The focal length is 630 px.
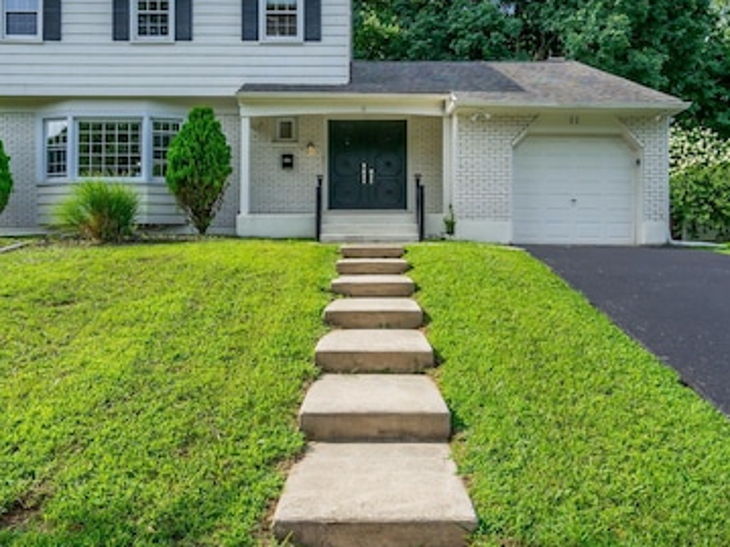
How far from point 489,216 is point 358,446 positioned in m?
7.87

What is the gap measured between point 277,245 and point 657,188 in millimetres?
6829

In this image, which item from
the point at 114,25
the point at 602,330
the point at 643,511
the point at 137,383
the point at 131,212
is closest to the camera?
the point at 643,511

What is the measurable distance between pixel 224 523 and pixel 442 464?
1.07m

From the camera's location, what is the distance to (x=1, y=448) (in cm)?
317

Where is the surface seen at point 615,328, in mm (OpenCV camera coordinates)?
(2015, 435, 5074)

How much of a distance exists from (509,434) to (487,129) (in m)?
8.25

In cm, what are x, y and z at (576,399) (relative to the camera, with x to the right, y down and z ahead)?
(125, 74, 374)

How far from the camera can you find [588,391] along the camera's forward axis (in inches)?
152

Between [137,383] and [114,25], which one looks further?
[114,25]

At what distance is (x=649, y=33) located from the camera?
17.2 meters

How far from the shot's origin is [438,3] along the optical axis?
19.7m

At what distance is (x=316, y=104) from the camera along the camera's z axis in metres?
11.0

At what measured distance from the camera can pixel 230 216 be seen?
11.8m

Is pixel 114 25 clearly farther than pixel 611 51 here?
No

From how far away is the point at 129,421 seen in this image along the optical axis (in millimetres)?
3418

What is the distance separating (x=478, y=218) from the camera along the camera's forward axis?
10.7 meters

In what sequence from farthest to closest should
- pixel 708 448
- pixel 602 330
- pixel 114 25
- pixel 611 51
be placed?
1. pixel 611 51
2. pixel 114 25
3. pixel 602 330
4. pixel 708 448

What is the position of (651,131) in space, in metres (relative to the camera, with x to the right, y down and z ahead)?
(5.05, -2.52, 10.95)

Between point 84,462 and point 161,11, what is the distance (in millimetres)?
10855

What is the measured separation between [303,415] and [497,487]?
113cm

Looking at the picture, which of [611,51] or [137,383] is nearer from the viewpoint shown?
[137,383]

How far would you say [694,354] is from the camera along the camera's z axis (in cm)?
461
